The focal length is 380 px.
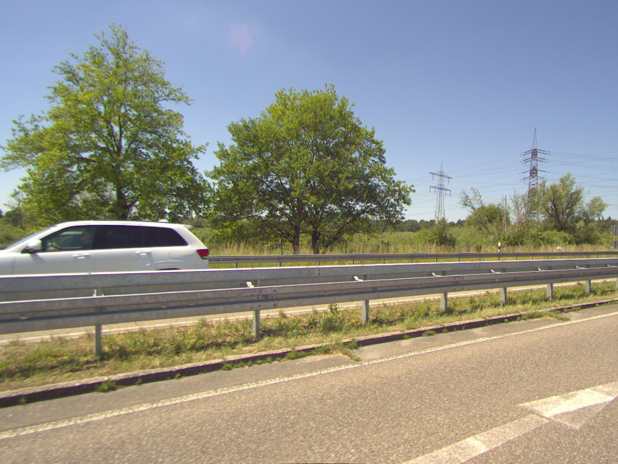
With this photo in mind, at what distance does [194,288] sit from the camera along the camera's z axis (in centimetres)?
522

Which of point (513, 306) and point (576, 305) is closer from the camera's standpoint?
point (513, 306)

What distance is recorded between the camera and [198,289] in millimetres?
4836

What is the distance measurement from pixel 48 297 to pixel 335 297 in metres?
3.60

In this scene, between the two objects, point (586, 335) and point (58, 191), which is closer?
point (586, 335)

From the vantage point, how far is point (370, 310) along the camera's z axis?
286 inches

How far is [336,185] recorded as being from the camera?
2290 cm

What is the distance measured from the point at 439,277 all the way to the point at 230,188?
1993cm

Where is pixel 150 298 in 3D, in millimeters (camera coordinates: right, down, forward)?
(-1846, 743, 4524)

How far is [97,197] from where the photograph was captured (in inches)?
932

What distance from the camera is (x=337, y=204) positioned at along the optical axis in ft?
94.2

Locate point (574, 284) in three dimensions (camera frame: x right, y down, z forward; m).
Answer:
(8.10, 1.52, 11.23)

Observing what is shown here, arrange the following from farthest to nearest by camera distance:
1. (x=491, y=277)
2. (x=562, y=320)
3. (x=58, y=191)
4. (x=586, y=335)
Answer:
(x=58, y=191), (x=491, y=277), (x=562, y=320), (x=586, y=335)

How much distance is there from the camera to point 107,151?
21.8 m

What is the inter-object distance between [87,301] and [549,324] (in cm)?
697

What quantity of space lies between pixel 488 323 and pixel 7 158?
24.8 m

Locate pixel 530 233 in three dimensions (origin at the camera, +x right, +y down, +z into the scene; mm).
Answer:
(26743, 181, 44870)

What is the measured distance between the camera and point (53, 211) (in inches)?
934

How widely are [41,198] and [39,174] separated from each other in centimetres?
412

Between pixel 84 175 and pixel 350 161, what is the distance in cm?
1730

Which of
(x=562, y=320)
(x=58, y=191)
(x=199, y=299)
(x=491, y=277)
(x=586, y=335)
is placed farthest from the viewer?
(x=58, y=191)

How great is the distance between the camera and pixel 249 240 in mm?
8271

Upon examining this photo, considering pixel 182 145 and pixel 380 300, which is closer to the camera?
pixel 380 300
